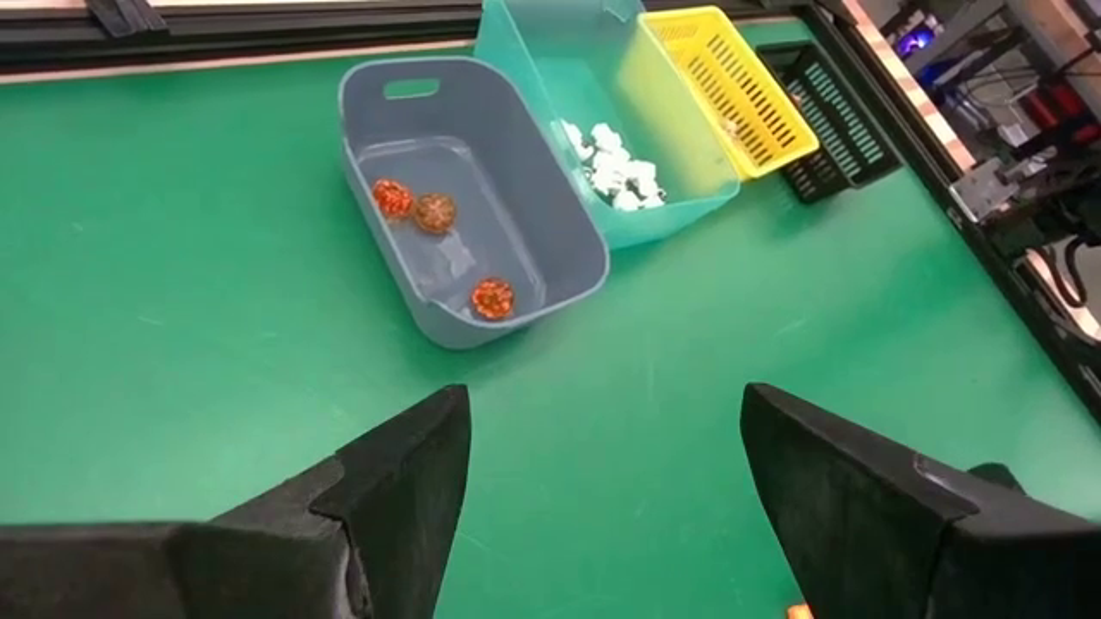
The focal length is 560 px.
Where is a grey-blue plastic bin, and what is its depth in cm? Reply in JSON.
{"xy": [441, 131], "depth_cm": 34.5}
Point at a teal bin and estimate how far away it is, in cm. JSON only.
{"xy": [575, 50], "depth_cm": 44.4}
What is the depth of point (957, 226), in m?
0.667
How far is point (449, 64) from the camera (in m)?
0.311
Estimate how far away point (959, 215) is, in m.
0.663
